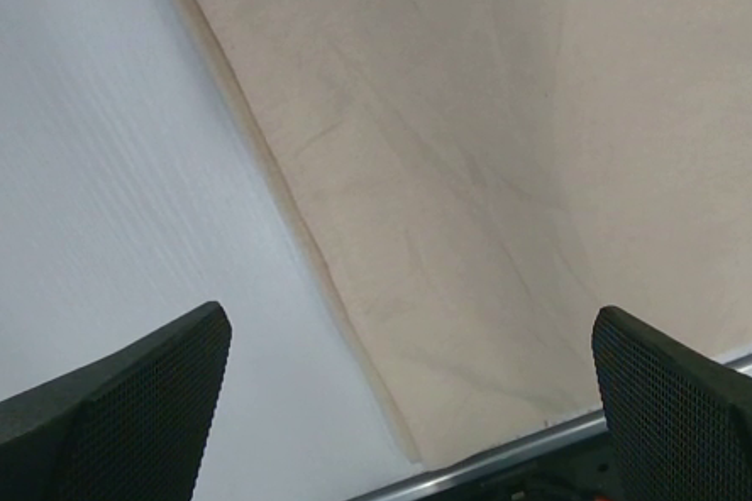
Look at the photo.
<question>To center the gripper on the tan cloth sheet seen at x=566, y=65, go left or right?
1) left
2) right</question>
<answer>2</answer>
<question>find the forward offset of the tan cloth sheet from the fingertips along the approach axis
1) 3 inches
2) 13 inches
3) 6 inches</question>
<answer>3</answer>
